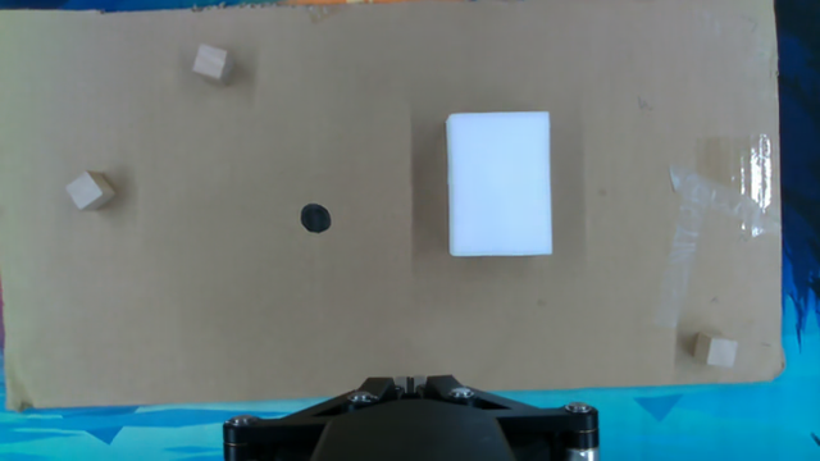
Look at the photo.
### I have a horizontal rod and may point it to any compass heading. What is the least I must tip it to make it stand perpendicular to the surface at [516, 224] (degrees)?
89

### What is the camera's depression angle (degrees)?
88

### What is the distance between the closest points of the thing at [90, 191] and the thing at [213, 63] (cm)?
10

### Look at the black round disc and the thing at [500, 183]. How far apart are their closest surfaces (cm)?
9

